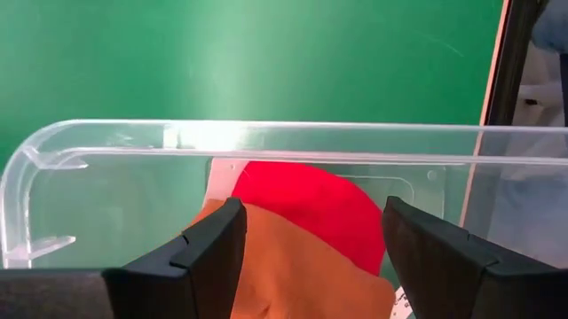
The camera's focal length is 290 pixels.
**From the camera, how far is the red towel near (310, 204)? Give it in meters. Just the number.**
0.21

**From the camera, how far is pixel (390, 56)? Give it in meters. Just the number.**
0.24

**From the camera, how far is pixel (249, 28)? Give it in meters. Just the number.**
0.24

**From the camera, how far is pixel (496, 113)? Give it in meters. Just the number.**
0.24

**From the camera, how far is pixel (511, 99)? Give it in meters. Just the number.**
0.23

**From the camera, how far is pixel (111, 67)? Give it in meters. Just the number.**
0.25

